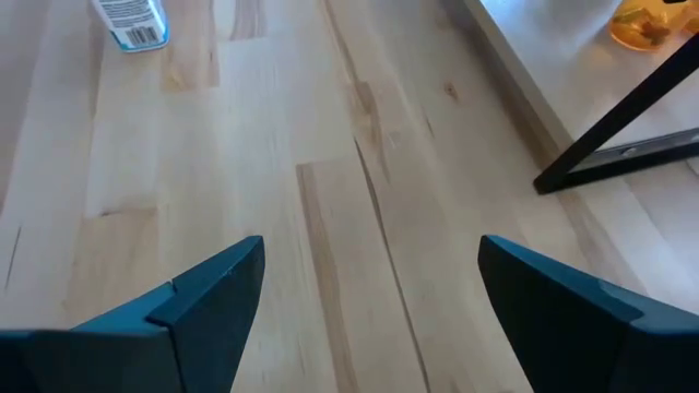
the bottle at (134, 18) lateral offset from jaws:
165 mm to the left
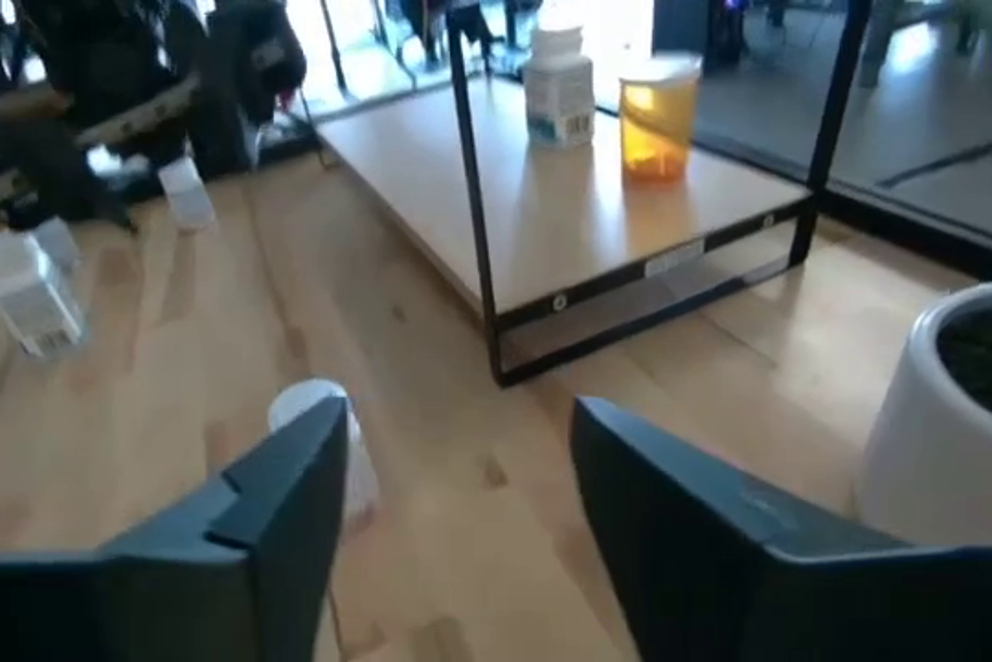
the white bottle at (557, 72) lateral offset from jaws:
64 mm to the right
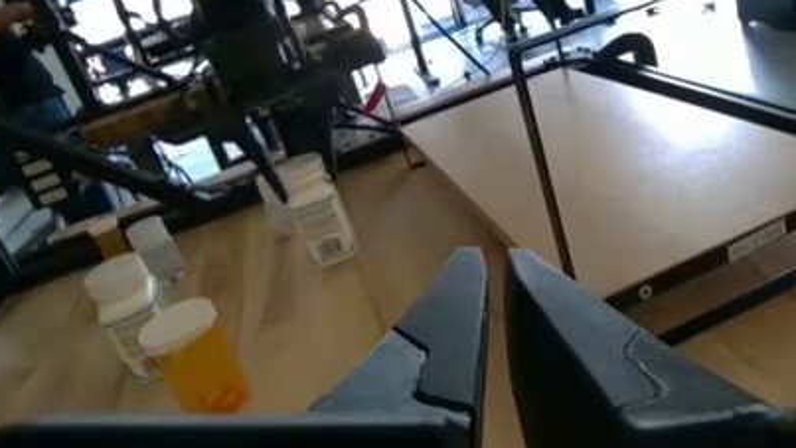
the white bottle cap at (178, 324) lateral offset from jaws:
169 mm to the left
